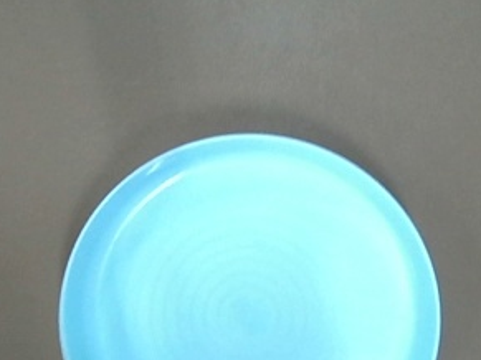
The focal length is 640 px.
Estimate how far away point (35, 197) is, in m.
0.325
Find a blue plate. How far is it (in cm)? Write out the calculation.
Pixel: (247, 268)
Edges: (73, 250), (437, 346)
Size in pixels = sqrt((437 - 73)**2 + (346 - 250)**2) = 376 px
Actual size ~ 18.4 cm
Depth = focal length * actual size / size in pixels = 640 * 18.4 / 376 = 31.3 cm
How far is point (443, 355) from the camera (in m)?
0.332
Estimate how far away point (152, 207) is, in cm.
31.7
